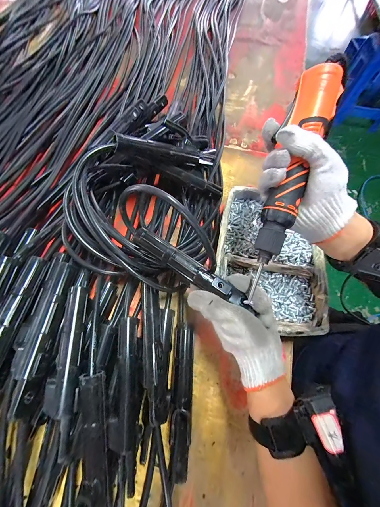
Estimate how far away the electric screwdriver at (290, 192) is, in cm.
25.9
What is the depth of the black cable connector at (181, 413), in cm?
31.3
